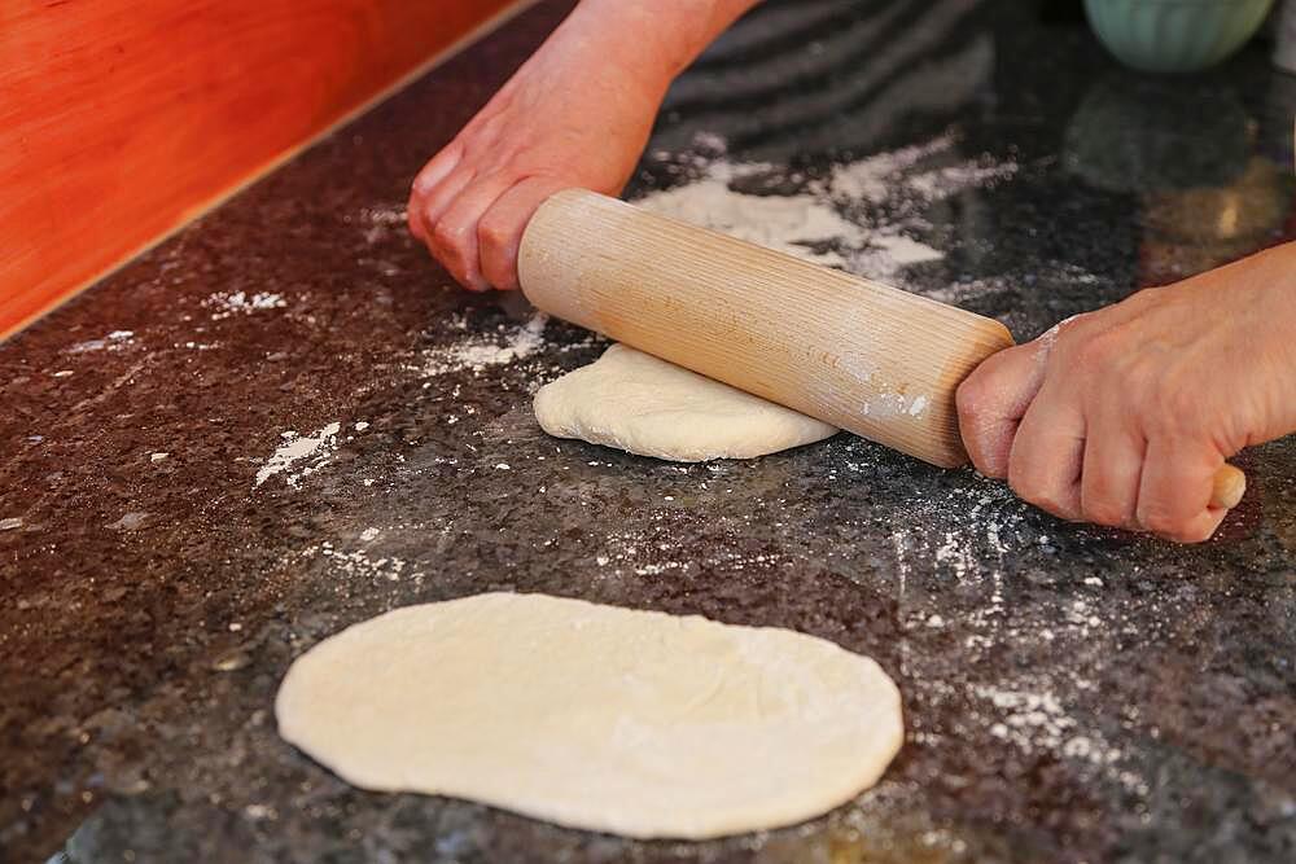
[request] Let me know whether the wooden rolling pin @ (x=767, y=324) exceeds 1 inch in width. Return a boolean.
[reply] true
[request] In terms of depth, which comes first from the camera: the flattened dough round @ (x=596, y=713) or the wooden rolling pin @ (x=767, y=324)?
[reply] flattened dough round
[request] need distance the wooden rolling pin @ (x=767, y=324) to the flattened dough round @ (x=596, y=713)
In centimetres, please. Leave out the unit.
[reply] 23.0
